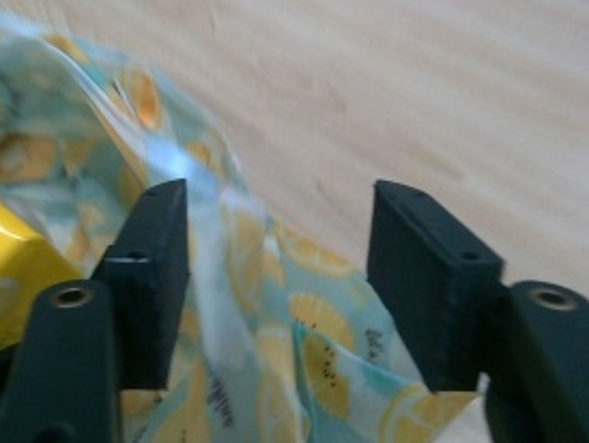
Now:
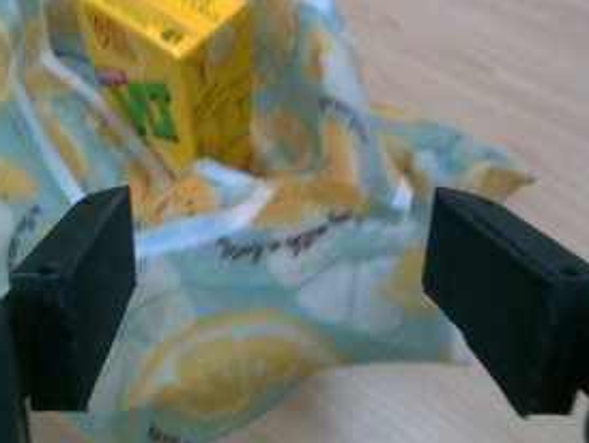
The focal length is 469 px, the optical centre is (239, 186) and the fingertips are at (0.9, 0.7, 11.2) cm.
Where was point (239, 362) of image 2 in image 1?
out of view
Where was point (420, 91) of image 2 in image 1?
[365, 208]
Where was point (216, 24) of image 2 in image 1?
out of view
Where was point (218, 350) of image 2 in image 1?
out of view
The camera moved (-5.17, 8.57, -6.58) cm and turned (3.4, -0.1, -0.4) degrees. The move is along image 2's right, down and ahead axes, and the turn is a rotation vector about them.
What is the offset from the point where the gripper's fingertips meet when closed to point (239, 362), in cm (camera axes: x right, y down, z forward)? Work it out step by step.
In image 1: out of view, so can't triangulate
Estimated depth ≈ 14.1 cm
Right of the camera = (x - centre x) * depth / focal length = (239 - 239) * 14.1 / 469 = 0.0 cm
Down from the camera = (y - centre y) * depth / focal length = (362 - 186) * 14.1 / 469 = 5.3 cm
Offset = (right, down, depth) - fingertips = (0.0, 5.3, 14.1) - (0.9, 0.7, 11.2) = (-0.9, 4.6, 2.9) cm
Between the fingers? no
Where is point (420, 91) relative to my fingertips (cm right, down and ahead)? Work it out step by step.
In image 1: (365, 208)
Lens distortion: small
Corrected for the turn = (365, 208) rotated by (-3.4, 0.1, 0.4) degrees = (366, 237)
Shift in y = 237 - 91 = 146 px
Pixels from centre = 237 - 186 = 51 px
Depth = (focal length * move down - pixels from centre * move ahead) / shift = (469 * 8.57 - 51 * (-6.58)) / 146 = (4019.33 - (-335.58)) / 146 = 4354.91 / 146 = 29.8 cm
Right of the camera = (x - centre x) * depth / focal length = (420 - 239) * 29.8 / 469 = 11.5 cm
Down from the camera = (y - centre y) * depth / focal length = (91 - 186) * 29.8 / 469 = -6.0 cm
Offset = (right, down, depth) - fingertips = (11.5, -6.0, 29.8) - (0.9, 0.7, 11.2) = (10.6, -6.7, 18.6) cm
Between the fingers? no
